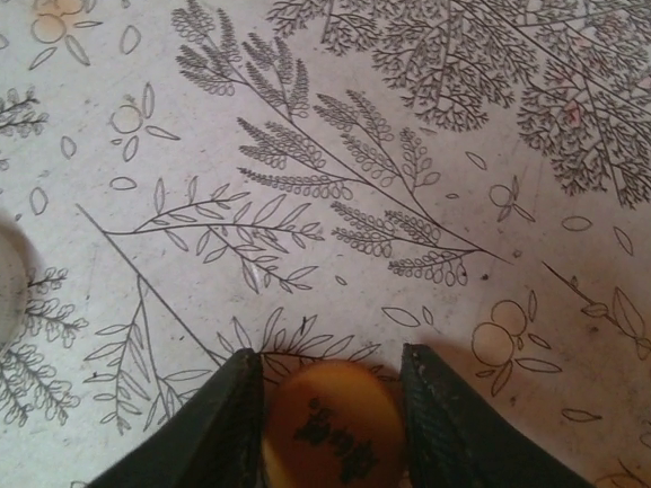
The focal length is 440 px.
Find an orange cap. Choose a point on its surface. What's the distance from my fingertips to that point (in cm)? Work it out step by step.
Where the fingertips would meet: at (334, 368), depth ≈ 9.6 cm
Orange cap: at (334, 433), depth ≈ 8.7 cm
Forward = object depth - fingertip depth = 8.7 - 9.6 = -0.9 cm
Right of the fingertips ≈ 0.0 cm
Down from the fingertips ≈ 1.0 cm
Distance = sqrt(forward^2 + right^2 + down^2) = sqrt((-0.9)^2 + 0.0^2 + 1.0^2) = 1.3 cm
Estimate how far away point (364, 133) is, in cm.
11.4
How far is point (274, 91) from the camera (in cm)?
11.6
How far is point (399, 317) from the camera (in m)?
0.102
